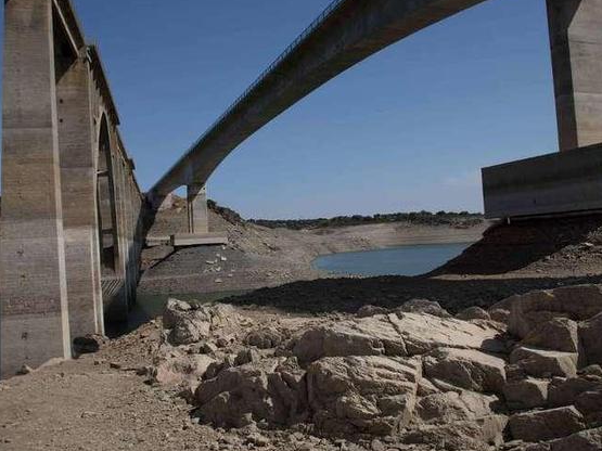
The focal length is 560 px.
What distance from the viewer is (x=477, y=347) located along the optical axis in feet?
19.1

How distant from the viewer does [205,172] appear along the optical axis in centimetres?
5513

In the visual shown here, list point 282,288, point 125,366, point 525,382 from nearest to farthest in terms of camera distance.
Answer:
point 525,382 → point 125,366 → point 282,288

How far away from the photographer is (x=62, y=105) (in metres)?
22.2

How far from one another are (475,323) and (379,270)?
46882 mm

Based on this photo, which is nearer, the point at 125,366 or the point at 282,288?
the point at 125,366

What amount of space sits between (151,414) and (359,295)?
10727 mm

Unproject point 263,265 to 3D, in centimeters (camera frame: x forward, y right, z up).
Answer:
(4957, -337, -350)

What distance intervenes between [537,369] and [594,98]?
15537mm

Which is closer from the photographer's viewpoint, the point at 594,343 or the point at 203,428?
the point at 594,343

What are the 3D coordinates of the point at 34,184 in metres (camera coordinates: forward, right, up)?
(15.34, -7.35, 1.12)

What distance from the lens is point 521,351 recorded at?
5.24m

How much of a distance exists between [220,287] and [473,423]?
139 feet

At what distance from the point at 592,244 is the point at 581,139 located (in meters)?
3.40

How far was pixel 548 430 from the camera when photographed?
4.36 metres

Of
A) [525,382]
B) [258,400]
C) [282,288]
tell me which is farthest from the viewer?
[282,288]

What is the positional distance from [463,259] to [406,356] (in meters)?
15.5

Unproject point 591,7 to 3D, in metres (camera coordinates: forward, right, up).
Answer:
(17.69, 9.33, 7.02)

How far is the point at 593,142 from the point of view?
17670 millimetres

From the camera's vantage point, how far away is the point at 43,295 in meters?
15.5

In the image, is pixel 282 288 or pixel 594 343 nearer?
pixel 594 343

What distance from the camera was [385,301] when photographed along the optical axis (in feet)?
50.1

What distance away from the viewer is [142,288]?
47446 millimetres
